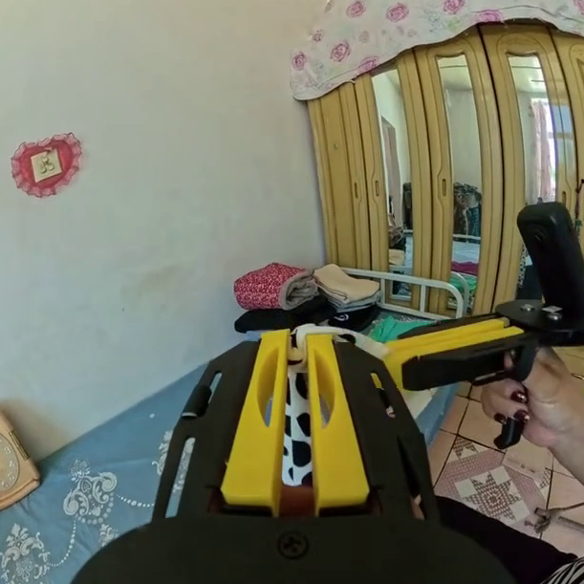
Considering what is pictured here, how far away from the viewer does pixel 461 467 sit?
101.3 centimetres

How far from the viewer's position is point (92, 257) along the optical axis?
89.3 cm

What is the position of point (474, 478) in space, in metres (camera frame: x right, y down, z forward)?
(0.929, 0.880, 0.930)

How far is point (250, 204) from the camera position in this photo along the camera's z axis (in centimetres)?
141.7

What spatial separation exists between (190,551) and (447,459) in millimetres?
1570

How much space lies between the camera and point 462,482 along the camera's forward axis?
0.935 metres

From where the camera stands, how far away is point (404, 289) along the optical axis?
1551mm

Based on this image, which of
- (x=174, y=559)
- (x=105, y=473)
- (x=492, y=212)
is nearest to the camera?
(x=174, y=559)

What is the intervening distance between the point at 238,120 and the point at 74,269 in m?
1.060

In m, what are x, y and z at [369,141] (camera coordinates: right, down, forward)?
(0.423, -0.853, 1.373)

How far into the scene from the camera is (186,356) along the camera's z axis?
4.056 ft

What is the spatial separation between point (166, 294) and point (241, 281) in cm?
34.8

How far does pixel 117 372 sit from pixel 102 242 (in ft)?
1.808

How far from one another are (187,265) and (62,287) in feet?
1.832

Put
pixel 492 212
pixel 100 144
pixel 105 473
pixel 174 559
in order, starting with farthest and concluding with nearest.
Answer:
pixel 492 212 → pixel 100 144 → pixel 105 473 → pixel 174 559

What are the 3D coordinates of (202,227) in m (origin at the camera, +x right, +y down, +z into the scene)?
(-0.422, -0.318, 1.235)

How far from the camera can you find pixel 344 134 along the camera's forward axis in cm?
144.9

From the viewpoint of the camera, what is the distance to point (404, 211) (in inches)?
57.29

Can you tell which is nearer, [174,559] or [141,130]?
[174,559]

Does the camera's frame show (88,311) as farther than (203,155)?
No

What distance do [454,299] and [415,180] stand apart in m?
0.687

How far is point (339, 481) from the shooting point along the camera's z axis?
0.187ft
